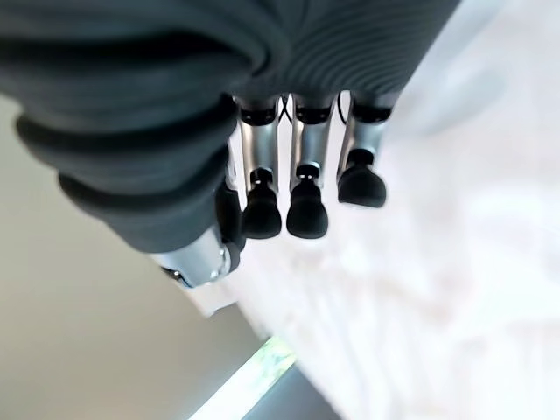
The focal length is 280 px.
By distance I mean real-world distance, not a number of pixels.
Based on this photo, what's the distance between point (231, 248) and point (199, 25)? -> ~0.104 metres
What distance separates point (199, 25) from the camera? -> ~0.049 metres
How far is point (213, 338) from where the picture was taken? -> ~1.068 metres
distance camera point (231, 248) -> ~0.141 metres
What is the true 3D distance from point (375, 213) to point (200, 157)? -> ~0.211 metres
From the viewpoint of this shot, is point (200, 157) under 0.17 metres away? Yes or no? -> yes
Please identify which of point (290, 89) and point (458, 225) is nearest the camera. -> point (290, 89)
